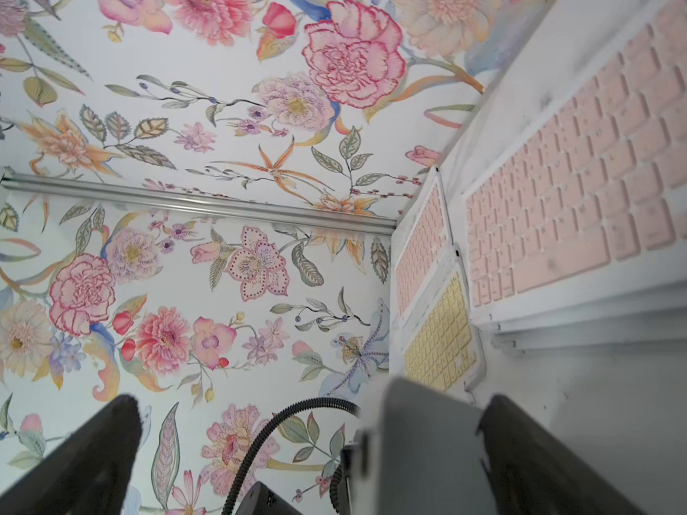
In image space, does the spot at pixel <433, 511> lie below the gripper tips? Yes
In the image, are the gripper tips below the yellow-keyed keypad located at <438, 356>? Yes
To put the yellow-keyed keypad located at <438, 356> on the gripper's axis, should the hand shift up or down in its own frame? Down
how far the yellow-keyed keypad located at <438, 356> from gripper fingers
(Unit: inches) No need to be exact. Approximately 16in
